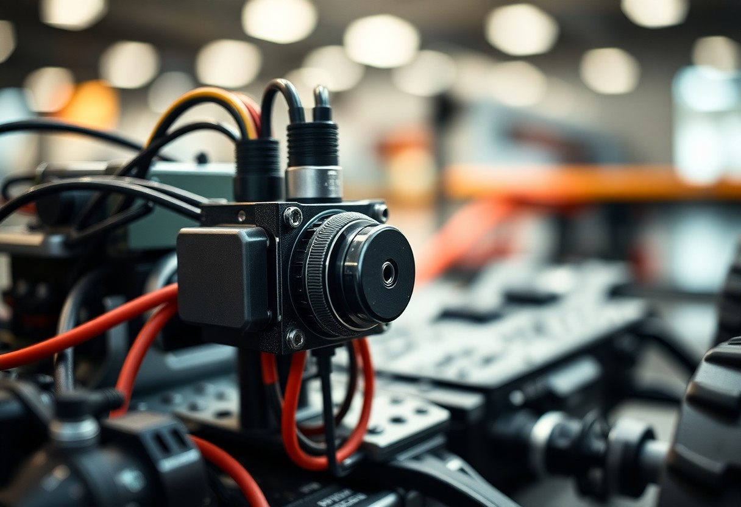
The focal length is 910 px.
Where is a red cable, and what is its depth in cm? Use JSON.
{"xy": [294, 406], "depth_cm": 27.0}
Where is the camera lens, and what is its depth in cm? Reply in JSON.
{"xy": [352, 274], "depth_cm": 25.0}
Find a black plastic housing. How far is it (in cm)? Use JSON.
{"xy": [256, 276], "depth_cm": 25.1}
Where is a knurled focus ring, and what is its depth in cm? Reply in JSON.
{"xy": [320, 270], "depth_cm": 25.2}
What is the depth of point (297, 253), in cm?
25.9
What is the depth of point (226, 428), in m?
0.306
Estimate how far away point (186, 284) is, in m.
0.266
